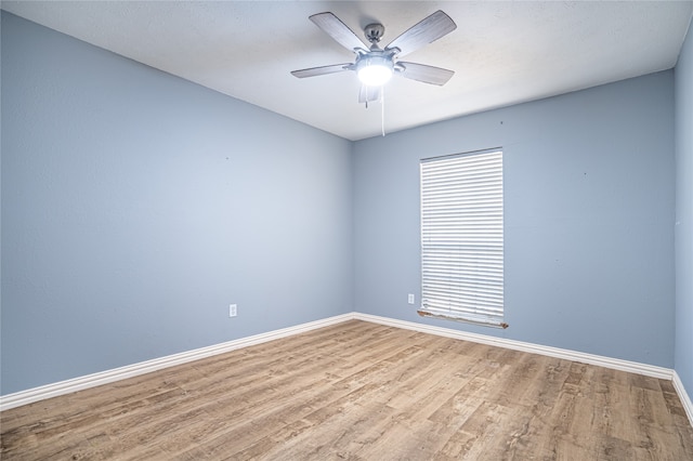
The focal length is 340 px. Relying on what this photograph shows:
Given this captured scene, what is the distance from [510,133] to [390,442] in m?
3.25

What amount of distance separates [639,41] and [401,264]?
312 cm

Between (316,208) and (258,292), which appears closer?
(258,292)

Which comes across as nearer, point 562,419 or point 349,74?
point 562,419

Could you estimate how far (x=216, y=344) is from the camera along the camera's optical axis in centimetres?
335

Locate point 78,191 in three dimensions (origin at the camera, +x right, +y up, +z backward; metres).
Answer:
(-2.02, 0.30, -2.53)

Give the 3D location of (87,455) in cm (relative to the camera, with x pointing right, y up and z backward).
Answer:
(-138, -120, -179)

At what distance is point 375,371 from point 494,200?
2.27 m

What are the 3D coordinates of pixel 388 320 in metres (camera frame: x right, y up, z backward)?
(0.57, -1.24, -4.61)

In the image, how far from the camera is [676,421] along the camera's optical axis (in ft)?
7.05

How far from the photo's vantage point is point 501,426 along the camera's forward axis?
2.09m

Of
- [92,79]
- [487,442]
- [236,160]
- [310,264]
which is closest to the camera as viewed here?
[487,442]

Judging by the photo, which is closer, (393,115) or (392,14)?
(392,14)

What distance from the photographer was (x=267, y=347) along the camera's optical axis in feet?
11.7

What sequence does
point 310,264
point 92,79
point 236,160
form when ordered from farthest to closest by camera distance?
1. point 310,264
2. point 236,160
3. point 92,79

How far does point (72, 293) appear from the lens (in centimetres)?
248

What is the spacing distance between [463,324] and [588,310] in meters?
1.24

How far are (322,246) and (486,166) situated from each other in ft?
7.44

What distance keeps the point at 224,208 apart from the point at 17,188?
1538 mm

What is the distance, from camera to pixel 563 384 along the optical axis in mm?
2691

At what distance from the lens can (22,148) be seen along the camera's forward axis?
7.54ft

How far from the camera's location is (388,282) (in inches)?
184

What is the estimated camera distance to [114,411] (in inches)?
87.6
